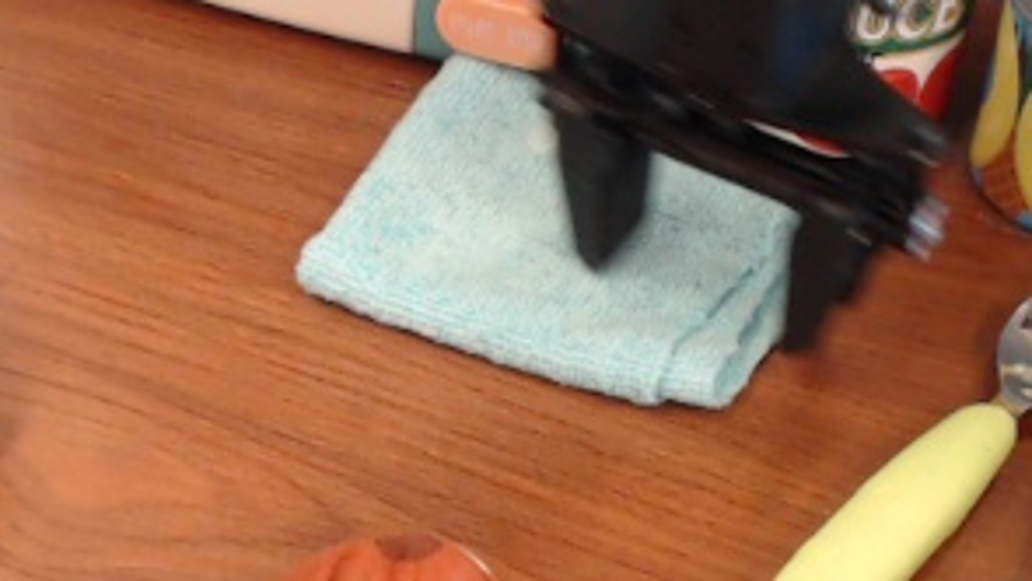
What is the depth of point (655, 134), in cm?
50.0
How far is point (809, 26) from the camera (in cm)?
46.8
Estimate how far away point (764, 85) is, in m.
0.463
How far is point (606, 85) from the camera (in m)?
0.503
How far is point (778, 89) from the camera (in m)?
0.469
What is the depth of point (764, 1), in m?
0.446
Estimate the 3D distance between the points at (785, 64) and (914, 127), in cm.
3.1
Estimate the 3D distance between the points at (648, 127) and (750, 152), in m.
0.027
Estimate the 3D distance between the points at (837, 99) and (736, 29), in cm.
3.0
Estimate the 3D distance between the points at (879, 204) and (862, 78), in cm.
2.8
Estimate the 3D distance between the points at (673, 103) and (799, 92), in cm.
3.7
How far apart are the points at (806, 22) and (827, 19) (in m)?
0.012
